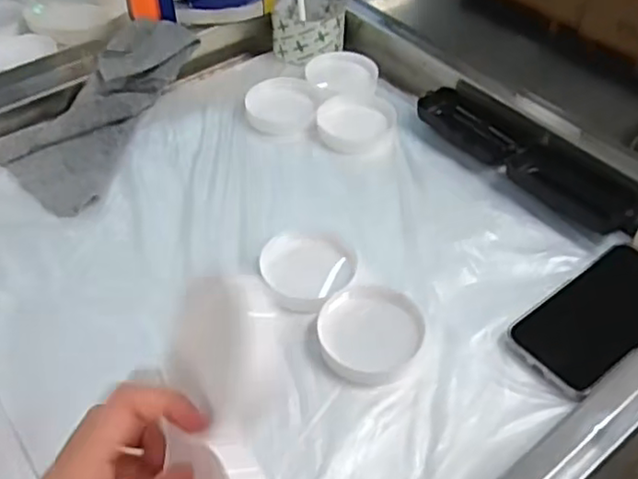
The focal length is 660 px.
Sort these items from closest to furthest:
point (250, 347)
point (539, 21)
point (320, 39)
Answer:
1. point (250, 347)
2. point (320, 39)
3. point (539, 21)

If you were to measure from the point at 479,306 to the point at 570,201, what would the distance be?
0.498 feet

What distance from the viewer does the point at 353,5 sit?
2.558 feet

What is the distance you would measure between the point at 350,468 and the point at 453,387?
0.305 feet

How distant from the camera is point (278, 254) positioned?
0.532m

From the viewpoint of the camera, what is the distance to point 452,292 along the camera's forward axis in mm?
518

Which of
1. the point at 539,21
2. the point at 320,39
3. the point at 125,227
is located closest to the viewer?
the point at 125,227

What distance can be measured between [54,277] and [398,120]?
35.8cm

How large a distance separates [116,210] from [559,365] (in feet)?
1.275

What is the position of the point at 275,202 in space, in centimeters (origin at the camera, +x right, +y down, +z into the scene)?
(-3.9, -3.4, 59.7)

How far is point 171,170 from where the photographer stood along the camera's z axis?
0.626 m

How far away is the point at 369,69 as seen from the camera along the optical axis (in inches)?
28.53

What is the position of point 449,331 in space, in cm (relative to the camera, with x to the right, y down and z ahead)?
(9.8, 6.9, 49.7)

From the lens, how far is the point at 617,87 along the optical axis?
81.41 inches

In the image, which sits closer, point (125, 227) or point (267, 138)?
point (125, 227)

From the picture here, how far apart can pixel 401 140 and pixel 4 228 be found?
1.219 feet

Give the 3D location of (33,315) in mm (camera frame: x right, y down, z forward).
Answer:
(-222, 59, 515)

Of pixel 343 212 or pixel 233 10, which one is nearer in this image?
pixel 343 212

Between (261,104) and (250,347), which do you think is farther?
(261,104)

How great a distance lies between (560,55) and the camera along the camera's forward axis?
2.224 metres

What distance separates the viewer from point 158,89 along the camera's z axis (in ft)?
2.302

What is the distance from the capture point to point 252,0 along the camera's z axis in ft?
2.430

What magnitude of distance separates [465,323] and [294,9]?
45.7 centimetres
